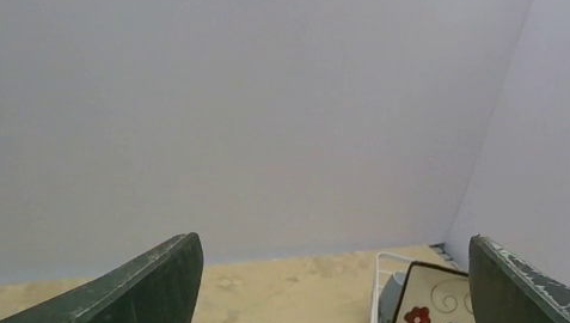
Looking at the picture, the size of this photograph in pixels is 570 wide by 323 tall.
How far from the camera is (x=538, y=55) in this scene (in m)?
1.030

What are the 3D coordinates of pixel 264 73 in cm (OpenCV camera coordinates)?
(-3.1, -14.7, 87.7)

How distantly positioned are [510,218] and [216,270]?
0.638 meters

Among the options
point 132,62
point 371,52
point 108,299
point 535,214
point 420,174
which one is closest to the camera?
point 108,299

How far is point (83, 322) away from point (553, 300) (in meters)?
0.081

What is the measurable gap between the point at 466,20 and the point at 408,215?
0.452 m

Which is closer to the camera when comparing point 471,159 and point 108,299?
point 108,299

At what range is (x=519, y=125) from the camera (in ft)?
3.526

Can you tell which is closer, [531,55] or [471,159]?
[531,55]

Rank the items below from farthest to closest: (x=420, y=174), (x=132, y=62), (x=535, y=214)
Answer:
1. (x=420, y=174)
2. (x=535, y=214)
3. (x=132, y=62)

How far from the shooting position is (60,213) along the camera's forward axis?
84.9 cm

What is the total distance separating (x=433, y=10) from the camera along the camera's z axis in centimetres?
95.7

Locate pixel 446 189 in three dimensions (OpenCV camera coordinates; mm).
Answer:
(385, 67, 1189)

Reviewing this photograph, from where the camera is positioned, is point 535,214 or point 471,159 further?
point 471,159

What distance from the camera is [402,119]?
3.417ft

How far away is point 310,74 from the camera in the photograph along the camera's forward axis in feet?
2.995

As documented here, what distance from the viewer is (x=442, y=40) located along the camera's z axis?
99.6 cm

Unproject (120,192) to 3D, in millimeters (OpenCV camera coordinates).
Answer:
(-260, 49, 871)

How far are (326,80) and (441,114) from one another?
0.303m

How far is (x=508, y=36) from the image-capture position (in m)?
1.064

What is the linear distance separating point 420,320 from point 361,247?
0.461m

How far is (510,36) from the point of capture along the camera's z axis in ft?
3.499

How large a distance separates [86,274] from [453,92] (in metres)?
0.780
